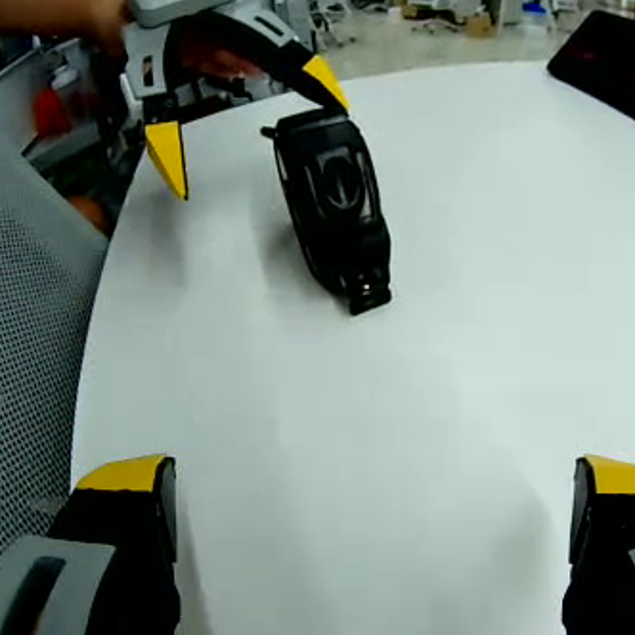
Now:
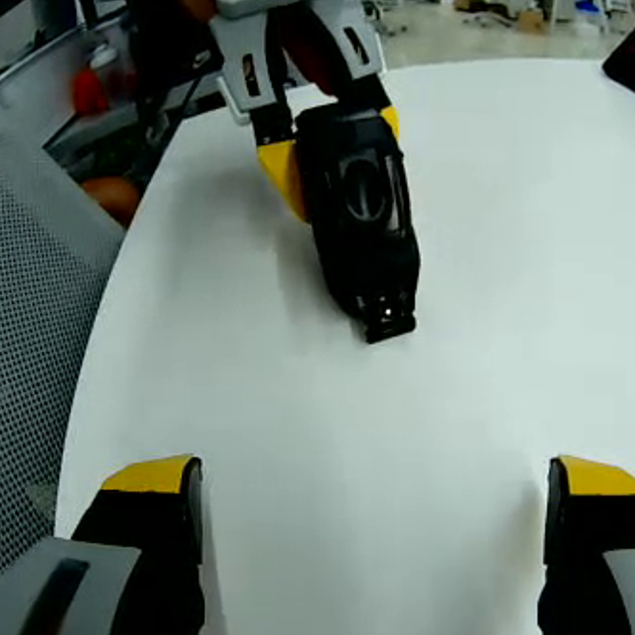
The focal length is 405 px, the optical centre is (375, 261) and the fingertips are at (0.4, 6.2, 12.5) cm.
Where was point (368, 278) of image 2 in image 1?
[346, 259]
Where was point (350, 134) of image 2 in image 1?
[323, 137]
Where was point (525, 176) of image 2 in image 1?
[478, 170]
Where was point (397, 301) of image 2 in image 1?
[373, 277]
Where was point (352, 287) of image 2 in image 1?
[334, 269]
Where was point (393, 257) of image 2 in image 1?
[367, 238]
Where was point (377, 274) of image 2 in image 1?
[354, 255]
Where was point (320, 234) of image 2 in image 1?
[300, 224]
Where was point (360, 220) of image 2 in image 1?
[339, 208]
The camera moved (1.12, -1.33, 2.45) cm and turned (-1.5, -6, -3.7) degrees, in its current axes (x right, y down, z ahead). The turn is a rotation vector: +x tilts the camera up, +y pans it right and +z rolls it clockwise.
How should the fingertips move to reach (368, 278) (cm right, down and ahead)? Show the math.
Match in image 1: (346, 259)
Lens distortion: small
With the camera's turn undone = (346, 259) rotated by (1.5, 6, 3.7) degrees = (389, 248)
Shift in y = 248 - 278 = -30 px
Pixels from centre = 248 - 261 = -13 px
Depth = (focal length * move down - pixels from centre * move ahead) / shift = (405 * (-1.33) - (-13) * 2.45) / (-30) = (-538.65 - (-31.85)) / (-30) = -506.8 / (-30) = 16.9 cm
Right of the camera = (x - centre x) * depth / focal length = (368 - 375) * 16.9 / 405 = -0.3 cm
Down from the camera = (y - centre y) * depth / focal length = (278 - 261) * 16.9 / 405 = 0.7 cm
Offset = (right, down, depth) - fingertips = (-0.3, 0.7, 16.9) - (0.4, 6.2, 12.5) = (-0.7, -5.5, 4.4) cm
Would the fingertips close on that exact spot? no
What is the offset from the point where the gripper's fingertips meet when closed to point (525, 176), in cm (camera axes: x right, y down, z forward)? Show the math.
Match in image 1: (478, 170)
Lens distortion: too large to triangulate
Depth: about 27.6 cm
Right of the camera: about 10.8 cm
Down from the camera: about -6.2 cm
Offset = (right, down, depth) - fingertips = (10.8, -6.2, 27.6) - (0.4, 6.2, 12.5) = (10.4, -12.4, 15.1) cm
Would the fingertips close on that exact spot? no
